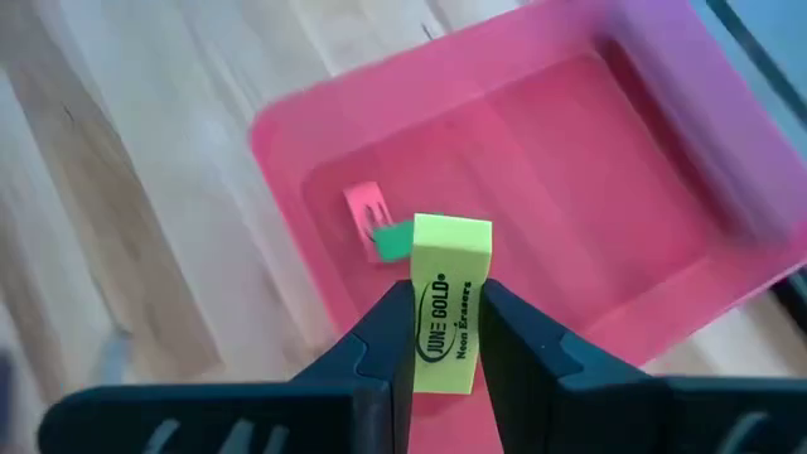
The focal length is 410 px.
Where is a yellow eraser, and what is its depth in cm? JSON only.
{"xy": [450, 303], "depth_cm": 10.3}
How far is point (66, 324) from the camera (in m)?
0.225
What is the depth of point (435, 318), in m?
0.105
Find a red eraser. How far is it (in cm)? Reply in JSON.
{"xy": [363, 204], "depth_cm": 24.9}
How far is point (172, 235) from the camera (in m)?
0.243
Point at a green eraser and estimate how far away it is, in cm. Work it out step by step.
Location: (394, 240)
Opposite edges: (392, 225), (392, 261)
Apparent size = 261 - 225 = 36 px
Actual size ≈ 2.1 cm
Distance from the camera = focal length * actual size / apparent size = 410 * 2.1 / 36 = 23.9 cm
